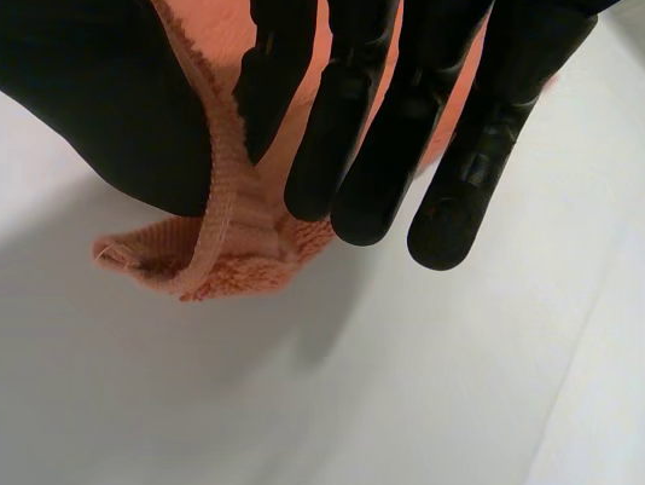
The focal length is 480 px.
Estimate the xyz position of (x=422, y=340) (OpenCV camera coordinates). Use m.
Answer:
(0.043, 0.042, 0.207)

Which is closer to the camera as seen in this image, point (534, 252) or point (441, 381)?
point (441, 381)

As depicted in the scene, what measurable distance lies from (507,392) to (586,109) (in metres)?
0.291

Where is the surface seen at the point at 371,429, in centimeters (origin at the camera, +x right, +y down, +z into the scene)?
(1.8, 7.0, 17.8)

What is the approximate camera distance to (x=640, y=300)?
1.108ft

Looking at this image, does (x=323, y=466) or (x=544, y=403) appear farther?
(x=544, y=403)

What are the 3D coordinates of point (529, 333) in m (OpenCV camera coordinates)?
(0.107, 0.047, 0.252)

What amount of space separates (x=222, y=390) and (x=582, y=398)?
20.4cm

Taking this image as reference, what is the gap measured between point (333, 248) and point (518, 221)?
14.1 cm

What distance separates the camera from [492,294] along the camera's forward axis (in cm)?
24.5

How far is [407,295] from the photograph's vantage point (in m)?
0.212

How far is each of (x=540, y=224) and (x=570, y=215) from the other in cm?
4.1

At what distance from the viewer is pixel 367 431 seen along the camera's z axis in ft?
0.580

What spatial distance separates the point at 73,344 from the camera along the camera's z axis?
136 millimetres

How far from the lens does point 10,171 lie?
5.67 inches

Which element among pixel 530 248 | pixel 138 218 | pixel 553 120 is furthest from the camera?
pixel 553 120

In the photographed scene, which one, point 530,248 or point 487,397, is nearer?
point 487,397

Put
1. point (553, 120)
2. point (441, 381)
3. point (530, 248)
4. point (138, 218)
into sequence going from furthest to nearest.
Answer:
point (553, 120) > point (530, 248) > point (441, 381) > point (138, 218)

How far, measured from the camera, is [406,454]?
18.3 cm

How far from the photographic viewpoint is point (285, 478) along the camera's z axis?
155 millimetres

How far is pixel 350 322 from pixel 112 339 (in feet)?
0.294

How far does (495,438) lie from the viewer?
21.2 cm

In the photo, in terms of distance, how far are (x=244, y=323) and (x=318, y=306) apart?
1.25 inches
